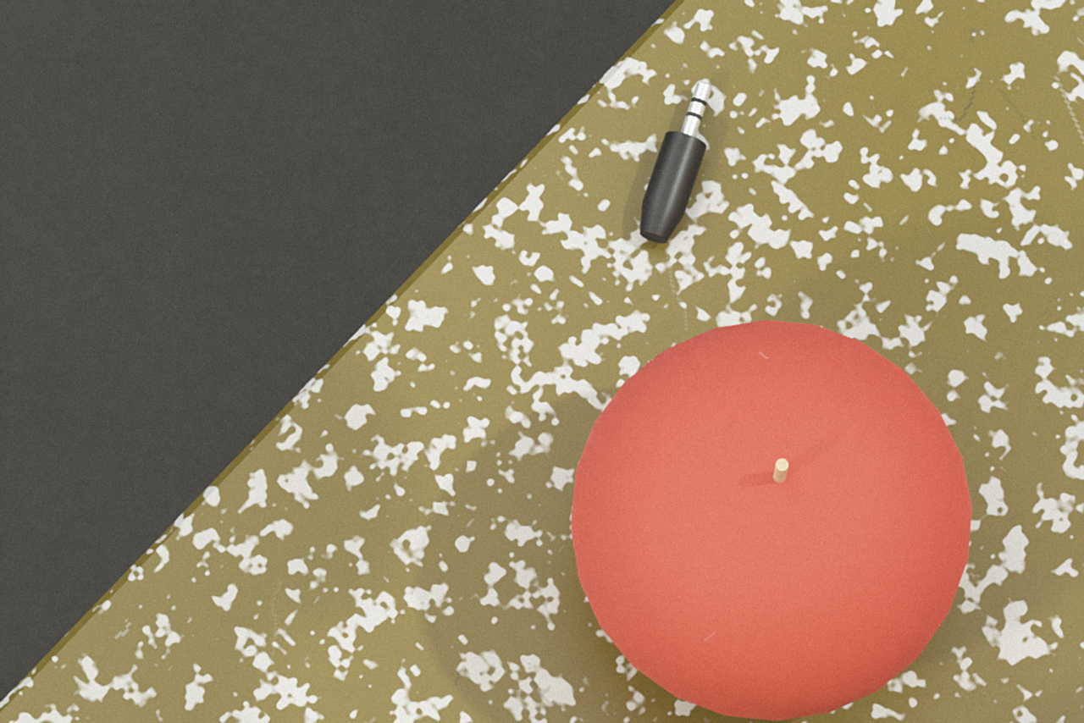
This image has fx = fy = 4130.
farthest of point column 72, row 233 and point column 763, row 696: point column 72, row 233
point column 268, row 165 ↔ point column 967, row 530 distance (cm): 105.4
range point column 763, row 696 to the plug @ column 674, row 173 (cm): 13.2
